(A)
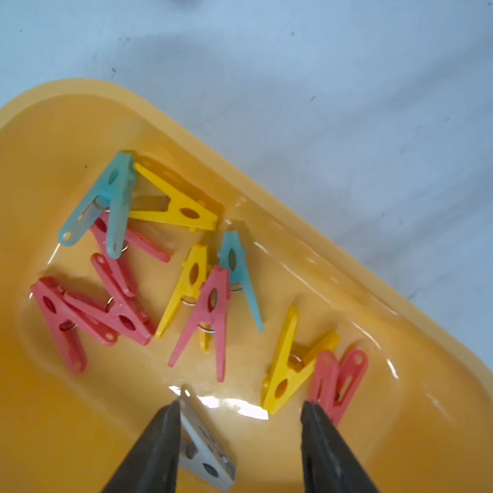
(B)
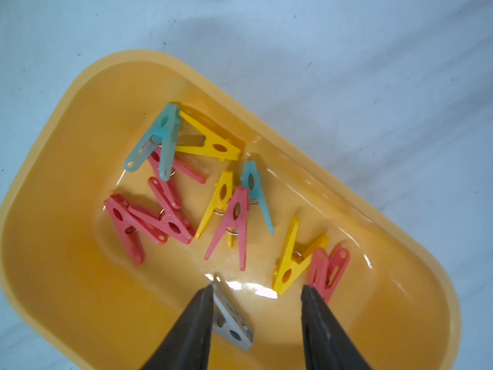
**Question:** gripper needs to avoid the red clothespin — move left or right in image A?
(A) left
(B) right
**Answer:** A

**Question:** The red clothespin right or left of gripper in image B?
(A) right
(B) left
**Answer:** A

